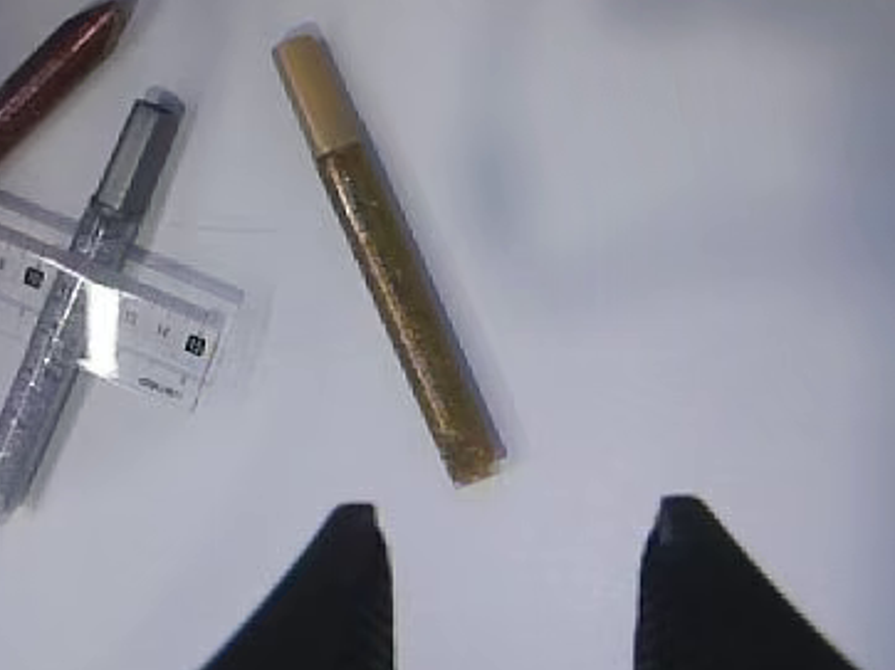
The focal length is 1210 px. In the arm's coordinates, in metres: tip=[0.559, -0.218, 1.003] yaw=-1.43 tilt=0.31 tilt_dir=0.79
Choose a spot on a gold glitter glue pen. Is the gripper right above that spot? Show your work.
Gold glitter glue pen: at (347, 161)
Spot straight below the gripper: (637, 235)
Error right in the image: about -0.077 m
Error up in the image: about 0.020 m
Image right, in the arm's axes = (cos(yaw), sin(yaw)) = (cos(-1.43), sin(-1.43)) = (0.140, -0.990)
Image up, in the arm's axes = (-sin(yaw), cos(yaw)) = (0.990, 0.140)
Move = error right * image right + error up * image up = -0.077 * (0.140, -0.990) + 0.020 * (0.990, 0.140) = (0.009, 0.079) m
Goal = tip + move = (0.559, -0.218) + (0.009, 0.079) = (0.568, -0.139) m
Distance to move = sqrt(0.009^2 + 0.079^2) = 0.080 m
Lined up (within 0.02 m)? 0.080 >= 0.02, so no
